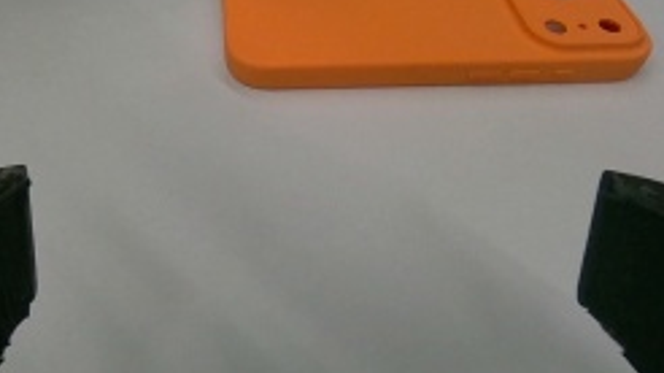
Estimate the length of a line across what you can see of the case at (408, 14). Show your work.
Real size ~ 15.0 cm
Opposite edges: (222, 17), (632, 11)
Size in the image = sqrt((632 - 222)**2 + (17 - 11)**2) = 410 px
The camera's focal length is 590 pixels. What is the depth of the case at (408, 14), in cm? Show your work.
Distance = focal length * real size / size in the image = 590 * 15.0 / 410 = 21.6 cm
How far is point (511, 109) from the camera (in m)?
0.20
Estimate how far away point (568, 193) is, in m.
0.17
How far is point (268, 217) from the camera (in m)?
0.17
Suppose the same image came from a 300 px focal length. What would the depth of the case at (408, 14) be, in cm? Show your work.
Distance = focal length * real size / size in the image = 300 * 15.0 / 410 = 11.0 cm
